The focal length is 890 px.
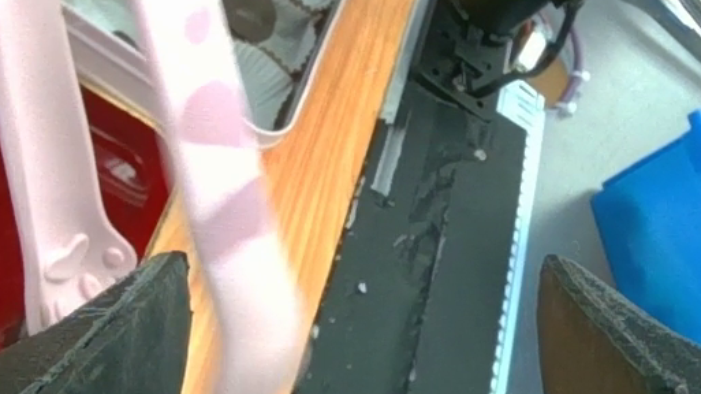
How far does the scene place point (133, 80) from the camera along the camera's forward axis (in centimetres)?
41.8

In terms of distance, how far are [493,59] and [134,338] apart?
0.551 metres

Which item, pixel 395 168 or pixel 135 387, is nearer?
pixel 135 387

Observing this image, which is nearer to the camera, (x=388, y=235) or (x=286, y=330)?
(x=286, y=330)

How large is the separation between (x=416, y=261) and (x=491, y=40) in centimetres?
20.1

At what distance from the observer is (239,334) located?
13.2 centimetres

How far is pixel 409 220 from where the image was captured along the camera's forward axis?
0.538m

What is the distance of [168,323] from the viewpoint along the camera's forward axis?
0.438 feet

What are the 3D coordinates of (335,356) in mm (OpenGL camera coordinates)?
(-8, -83, -467)

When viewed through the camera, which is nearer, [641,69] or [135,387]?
[135,387]

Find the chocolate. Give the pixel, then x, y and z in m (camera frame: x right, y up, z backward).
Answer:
(252,12), at (-0.055, 0.104, -0.500)

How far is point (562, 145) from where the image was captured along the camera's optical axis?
0.663m

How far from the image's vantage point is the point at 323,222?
502 mm

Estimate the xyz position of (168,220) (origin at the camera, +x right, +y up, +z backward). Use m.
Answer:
(-0.090, -0.012, -0.444)

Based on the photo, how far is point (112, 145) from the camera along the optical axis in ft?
1.439

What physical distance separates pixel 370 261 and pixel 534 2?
23.4cm

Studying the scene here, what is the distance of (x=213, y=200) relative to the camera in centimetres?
12.7

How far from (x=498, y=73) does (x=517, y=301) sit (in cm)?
17.4
